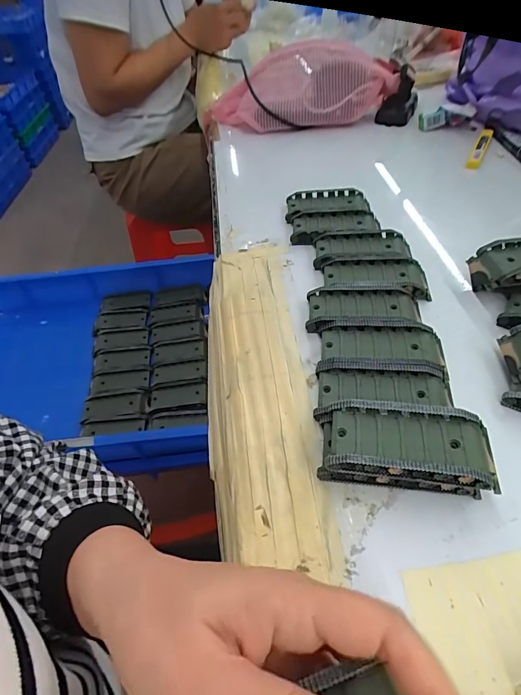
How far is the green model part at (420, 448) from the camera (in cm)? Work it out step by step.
Edge pixels: (323, 440), (493, 458)
Real size ≈ 10.8 cm
Size in the image = √((493 - 323)² + (458 - 440)²) = 171 px
Focal length ≈ 380 px
Distance = focal length · real size / size in the image = 380 · 10.8 / 171 = 24.0 cm
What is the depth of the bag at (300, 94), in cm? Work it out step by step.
Edge pixels: (209, 106), (397, 89)
Real size ≈ 31.0 cm
Size in the image = √((397 - 209)² + (106 - 89)²) = 189 px
Distance = focal length · real size / size in the image = 380 · 31.0 / 189 = 62.3 cm
